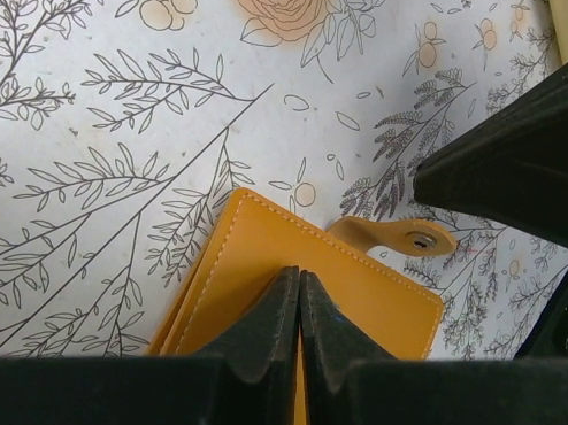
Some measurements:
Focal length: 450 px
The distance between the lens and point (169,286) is 14 centimetres.
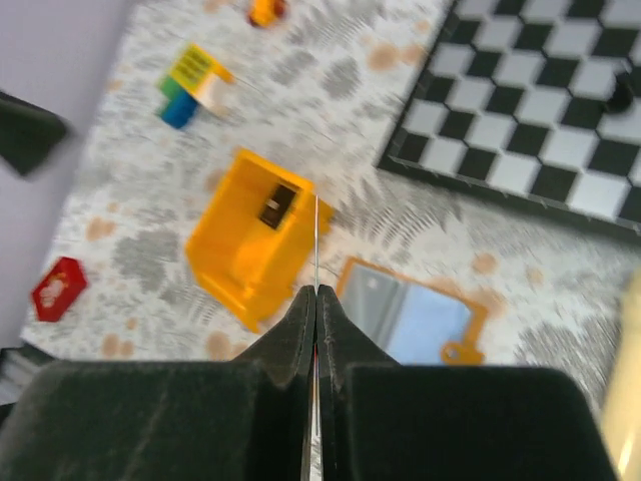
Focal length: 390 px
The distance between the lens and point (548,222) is 37 centimetres.
